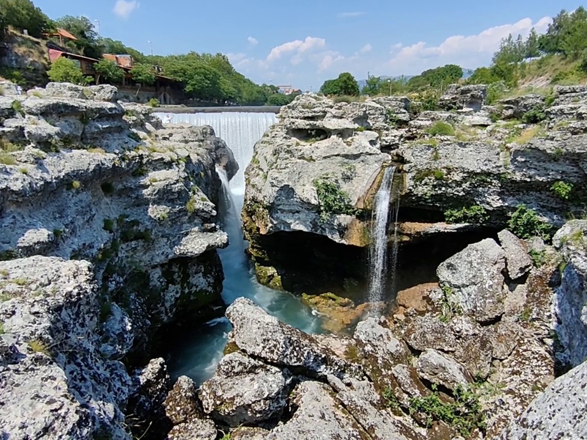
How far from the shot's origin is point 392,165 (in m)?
16.3

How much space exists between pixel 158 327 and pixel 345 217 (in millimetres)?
8285

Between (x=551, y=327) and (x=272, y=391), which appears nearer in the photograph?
(x=272, y=391)

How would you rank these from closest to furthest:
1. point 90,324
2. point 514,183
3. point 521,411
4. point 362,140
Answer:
point 90,324, point 521,411, point 514,183, point 362,140

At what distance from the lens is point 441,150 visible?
15.5 metres

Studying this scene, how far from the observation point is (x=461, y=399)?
1035 cm

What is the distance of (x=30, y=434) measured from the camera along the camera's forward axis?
13.5 ft

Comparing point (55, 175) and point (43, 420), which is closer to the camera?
point (43, 420)

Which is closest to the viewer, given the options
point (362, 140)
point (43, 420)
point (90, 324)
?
point (43, 420)

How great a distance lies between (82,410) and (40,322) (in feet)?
5.38

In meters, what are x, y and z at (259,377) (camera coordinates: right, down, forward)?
(-0.90, 4.12, 10.05)

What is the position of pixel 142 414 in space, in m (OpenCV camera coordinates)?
(-3.71, 4.77, 9.32)

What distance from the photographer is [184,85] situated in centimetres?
5869

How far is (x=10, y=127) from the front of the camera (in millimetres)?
10156

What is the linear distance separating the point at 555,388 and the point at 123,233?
11.6 m

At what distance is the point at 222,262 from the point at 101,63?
34.0 meters

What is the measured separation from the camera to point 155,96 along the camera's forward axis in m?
51.5

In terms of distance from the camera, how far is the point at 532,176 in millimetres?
14127

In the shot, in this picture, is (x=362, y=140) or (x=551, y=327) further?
(x=362, y=140)

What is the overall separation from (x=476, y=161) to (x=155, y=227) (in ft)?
39.8

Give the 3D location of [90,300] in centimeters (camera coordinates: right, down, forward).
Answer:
(-365, 145, 677)

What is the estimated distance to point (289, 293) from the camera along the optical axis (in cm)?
1905

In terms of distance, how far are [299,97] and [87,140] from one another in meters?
11.0
